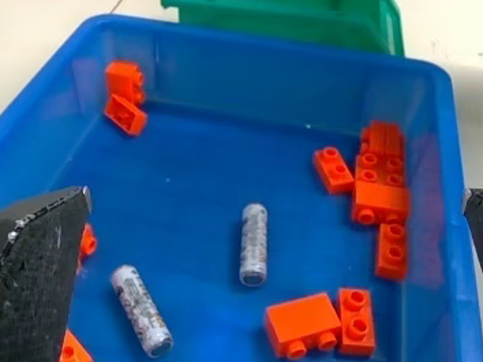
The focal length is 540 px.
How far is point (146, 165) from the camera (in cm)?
34.3
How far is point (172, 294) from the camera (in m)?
0.27
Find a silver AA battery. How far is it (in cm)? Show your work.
Location: (146, 320)
Edge pixels: (120, 268), (163, 354)
Apparent size = √((163 - 120)² + (354 - 268)²) = 96 px
Physical size ≈ 4.6 cm
Distance = focal length × physical size / apparent size = 540 × 4.6 / 96 = 25.9 cm
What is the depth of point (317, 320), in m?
0.25
